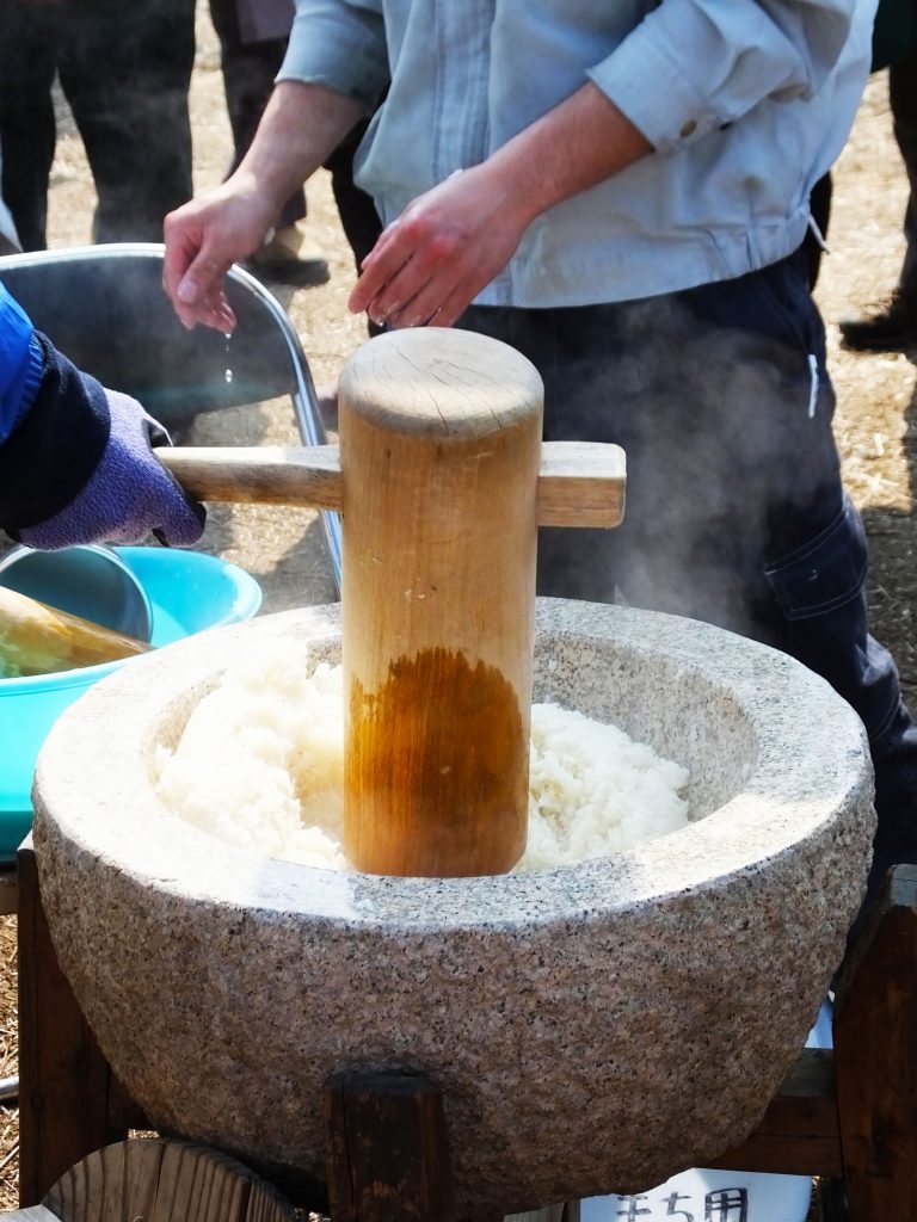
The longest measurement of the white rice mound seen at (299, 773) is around 1ft.
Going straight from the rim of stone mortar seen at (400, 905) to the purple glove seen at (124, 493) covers 1ft.
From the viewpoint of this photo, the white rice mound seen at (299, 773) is 5ft away.
